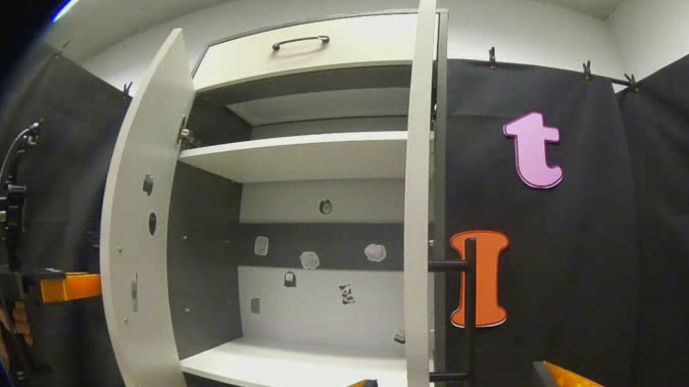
Looking at the spot at pixel (501, 189) and the spot at pixel (368, 356), the one further back is the spot at pixel (501, 189).
Along the camera's viewing axis, the spot at pixel (229, 308) is 720 mm out.
The spot at pixel (591, 94) and the spot at pixel (657, 54) differ in depth, and the closer of them is the spot at pixel (591, 94).
In this photo, of the spot at pixel (551, 21) and the spot at pixel (340, 277), the more distant one is the spot at pixel (551, 21).
The actual distance between the spot at pixel (551, 21) and the spot at pixel (501, 189) is close to 1778 mm.
